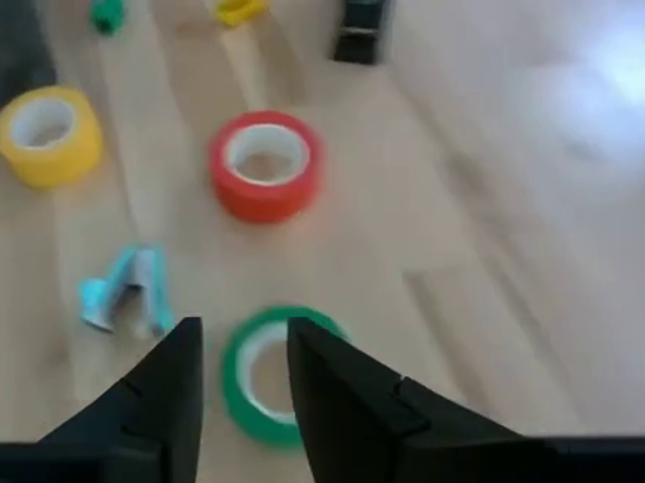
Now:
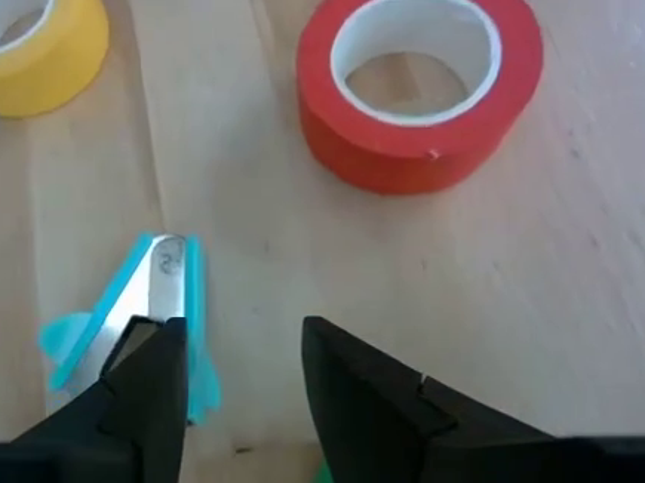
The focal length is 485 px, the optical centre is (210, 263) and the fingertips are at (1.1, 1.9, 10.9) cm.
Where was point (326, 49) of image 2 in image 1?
[224, 151]
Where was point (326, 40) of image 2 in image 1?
[223, 146]
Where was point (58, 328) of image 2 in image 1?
[86, 287]
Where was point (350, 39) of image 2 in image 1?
[236, 146]
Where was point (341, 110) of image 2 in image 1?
[231, 178]
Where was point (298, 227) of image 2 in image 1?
[214, 241]
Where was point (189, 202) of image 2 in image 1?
[153, 230]
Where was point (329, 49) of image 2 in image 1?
[225, 151]
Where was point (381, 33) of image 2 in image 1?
[253, 144]
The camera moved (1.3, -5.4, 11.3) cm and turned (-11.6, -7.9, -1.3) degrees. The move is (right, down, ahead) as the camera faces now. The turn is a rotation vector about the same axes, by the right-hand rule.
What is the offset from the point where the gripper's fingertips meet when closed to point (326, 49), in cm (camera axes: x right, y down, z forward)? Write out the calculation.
Match in image 1: (224, 151)
Lens distortion: small
Corrected for the turn = (224, 151) rotated by (11.6, 7.9, 1.3) degrees = (299, 39)
Shift in x = 299 - 326 = -27 px
Pixels from centre = 299 - 210 = 89 px
Depth = (focal length * move right - pixels from centre * move ahead) / shift = (485 * 1.3 - 89 * 11.3) / (-27) = (630.5 - 1005.7) / (-27) = -375.2 / (-27) = 13.9 cm
Right of the camera = (x - centre x) * depth / focal length = (326 - 210) * 13.9 / 485 = 3.3 cm
Down from the camera = (y - centre y) * depth / focal length = (49 - 263) * 13.9 / 485 = -6.1 cm
From the fingertips = (right, down, depth) - fingertips = (3.3, -6.1, 13.9) - (1.1, 1.9, 10.9) = (2.2, -8.0, 3.0) cm
Between the fingers? no
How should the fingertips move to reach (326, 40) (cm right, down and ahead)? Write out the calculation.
Match in image 1: (223, 146)
Lens distortion: small, but there's too little parallax to triangulate reliably
Estimated depth ≈ 13.4 cm
Right of the camera = (x - centre x) * depth / focal length = (326 - 210) * 13.4 / 485 = 3.2 cm
Down from the camera = (y - centre y) * depth / focal length = (40 - 263) * 13.4 / 485 = -6.2 cm
From the fingertips = (right, down, depth) - fingertips = (3.2, -6.2, 13.4) - (1.1, 1.9, 10.9) = (2.1, -8.1, 2.5) cm
Between the fingers? no
